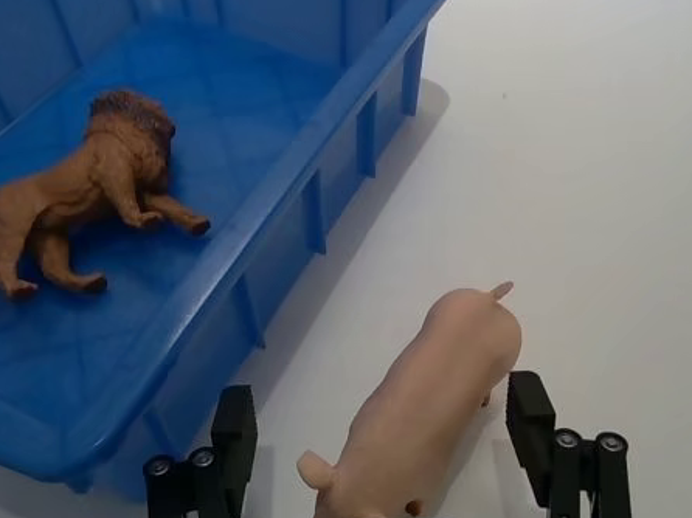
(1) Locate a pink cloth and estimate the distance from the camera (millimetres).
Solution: No pink cloth in this image
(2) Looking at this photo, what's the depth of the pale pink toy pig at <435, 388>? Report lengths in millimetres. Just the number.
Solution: 165
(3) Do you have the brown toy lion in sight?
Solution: Yes
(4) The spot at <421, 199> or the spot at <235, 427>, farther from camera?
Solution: spot at <421, 199>
